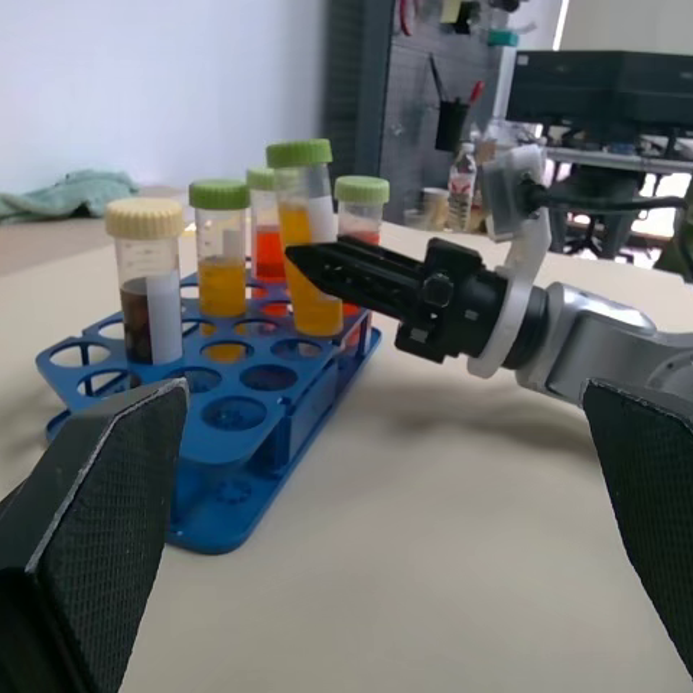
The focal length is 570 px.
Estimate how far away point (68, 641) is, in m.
0.061
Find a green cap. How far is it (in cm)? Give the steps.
Pixel: (308, 152)
Edges: (267, 157), (331, 150)
Size in the image = √((331 - 267)² + (157 - 150)²) = 64 px
Actual size ≈ 3.3 cm
Distance from the camera = focal length · actual size / size in the image = 570 · 3.3 / 64 = 29.4 cm
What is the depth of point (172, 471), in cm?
9.3
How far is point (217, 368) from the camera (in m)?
0.273
